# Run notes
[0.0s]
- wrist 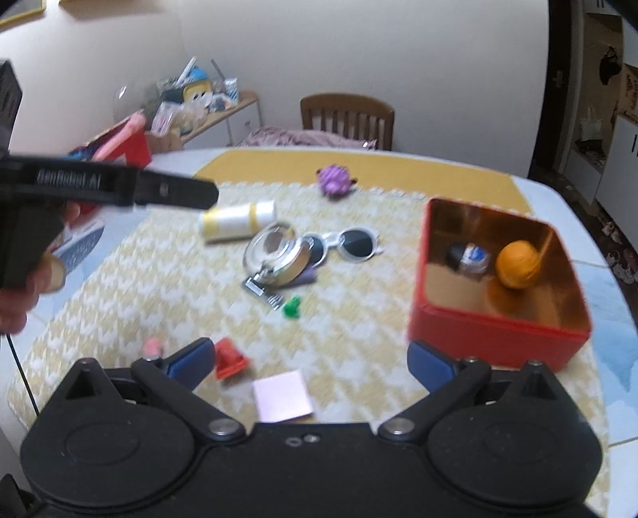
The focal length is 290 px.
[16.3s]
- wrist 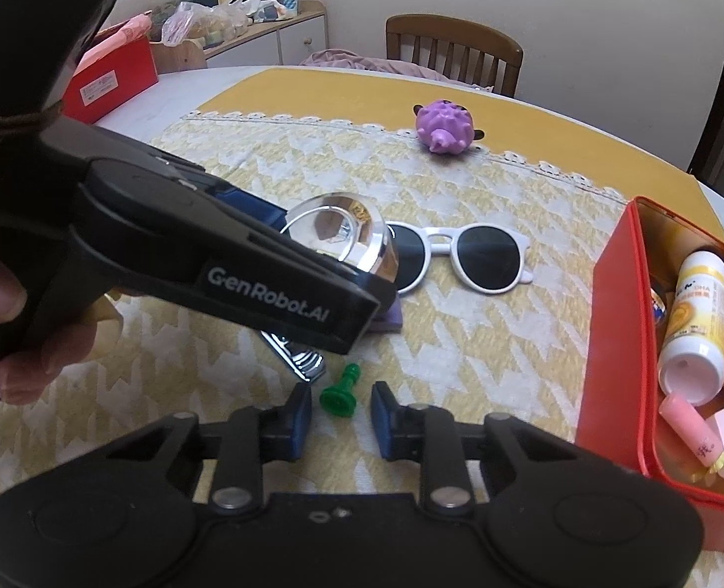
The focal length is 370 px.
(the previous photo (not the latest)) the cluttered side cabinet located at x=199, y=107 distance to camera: 89 cm
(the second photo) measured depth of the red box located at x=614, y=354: 15 cm
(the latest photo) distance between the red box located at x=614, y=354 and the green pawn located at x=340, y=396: 13 cm
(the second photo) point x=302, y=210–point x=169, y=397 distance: 12 cm
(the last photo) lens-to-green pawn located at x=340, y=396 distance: 16 cm
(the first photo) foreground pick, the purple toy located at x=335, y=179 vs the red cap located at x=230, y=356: the red cap
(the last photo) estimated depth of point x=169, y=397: 17 cm
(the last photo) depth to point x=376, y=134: 33 cm
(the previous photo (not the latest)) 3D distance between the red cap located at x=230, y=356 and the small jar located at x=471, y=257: 28 cm
